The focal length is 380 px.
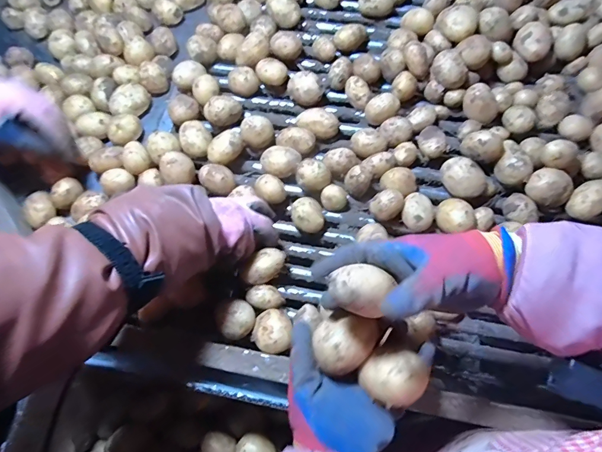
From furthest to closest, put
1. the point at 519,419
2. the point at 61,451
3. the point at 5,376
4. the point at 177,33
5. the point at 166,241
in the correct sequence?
the point at 177,33 → the point at 61,451 → the point at 519,419 → the point at 166,241 → the point at 5,376

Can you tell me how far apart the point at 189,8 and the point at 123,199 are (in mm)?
523

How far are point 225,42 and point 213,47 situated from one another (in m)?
0.02

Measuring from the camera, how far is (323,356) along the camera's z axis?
0.35 metres

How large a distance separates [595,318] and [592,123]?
42.1 cm

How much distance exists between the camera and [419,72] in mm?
588

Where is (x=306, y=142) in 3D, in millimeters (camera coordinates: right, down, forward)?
(8, -126, 567)

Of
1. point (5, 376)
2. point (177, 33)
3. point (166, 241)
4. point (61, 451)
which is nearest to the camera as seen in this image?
point (5, 376)

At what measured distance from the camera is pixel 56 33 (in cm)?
68.0

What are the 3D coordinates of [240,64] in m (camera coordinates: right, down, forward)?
(-0.102, -0.273, 0.641)

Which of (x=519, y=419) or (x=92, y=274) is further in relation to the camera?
(x=519, y=419)

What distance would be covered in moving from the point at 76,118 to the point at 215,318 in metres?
0.41

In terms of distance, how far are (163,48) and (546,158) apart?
2.085 ft

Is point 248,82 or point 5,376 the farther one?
point 248,82

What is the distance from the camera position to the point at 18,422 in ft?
1.40

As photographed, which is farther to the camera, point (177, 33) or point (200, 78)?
point (177, 33)

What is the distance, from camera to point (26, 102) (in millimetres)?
483

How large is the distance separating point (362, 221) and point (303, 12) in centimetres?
43.1

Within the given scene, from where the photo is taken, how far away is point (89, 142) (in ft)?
1.91

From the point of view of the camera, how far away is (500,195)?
554mm

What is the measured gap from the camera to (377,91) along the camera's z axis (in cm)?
62.9

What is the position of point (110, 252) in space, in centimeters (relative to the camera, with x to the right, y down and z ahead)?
(-16.1, 2.3, 31.8)

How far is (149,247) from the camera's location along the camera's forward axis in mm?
343
